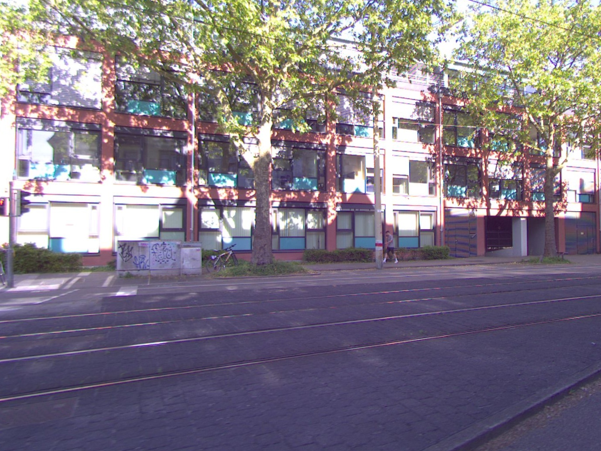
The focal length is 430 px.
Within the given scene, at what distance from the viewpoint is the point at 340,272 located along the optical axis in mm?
17149

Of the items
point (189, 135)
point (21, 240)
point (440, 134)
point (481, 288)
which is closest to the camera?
point (481, 288)

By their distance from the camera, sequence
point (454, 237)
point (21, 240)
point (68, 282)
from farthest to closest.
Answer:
point (454, 237) → point (21, 240) → point (68, 282)

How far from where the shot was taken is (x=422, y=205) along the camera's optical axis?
26360 millimetres

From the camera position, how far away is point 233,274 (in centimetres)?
1680

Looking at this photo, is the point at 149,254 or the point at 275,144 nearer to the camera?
the point at 149,254

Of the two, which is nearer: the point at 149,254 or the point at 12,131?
the point at 149,254

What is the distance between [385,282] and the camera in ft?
38.0

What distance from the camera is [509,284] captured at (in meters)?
10.5

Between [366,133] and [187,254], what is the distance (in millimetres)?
12992

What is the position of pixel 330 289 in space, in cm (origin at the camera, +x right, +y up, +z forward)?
(73, -148, 1027)

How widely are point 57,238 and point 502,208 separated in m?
26.1

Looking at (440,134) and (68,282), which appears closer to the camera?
(68,282)

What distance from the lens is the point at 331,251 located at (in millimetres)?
22618

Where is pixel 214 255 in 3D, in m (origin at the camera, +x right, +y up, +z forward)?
(-3.50, -1.21, 18.16)

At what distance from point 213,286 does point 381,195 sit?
598 inches

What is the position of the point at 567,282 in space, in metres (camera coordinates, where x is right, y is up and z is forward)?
(6.98, -1.44, 10.54)

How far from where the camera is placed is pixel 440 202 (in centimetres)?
2666

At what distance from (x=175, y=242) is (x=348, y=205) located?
1066cm

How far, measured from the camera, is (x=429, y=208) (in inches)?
1051

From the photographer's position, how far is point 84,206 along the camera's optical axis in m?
20.8

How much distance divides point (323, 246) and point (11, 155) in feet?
47.3

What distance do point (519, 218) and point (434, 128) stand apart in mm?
9341
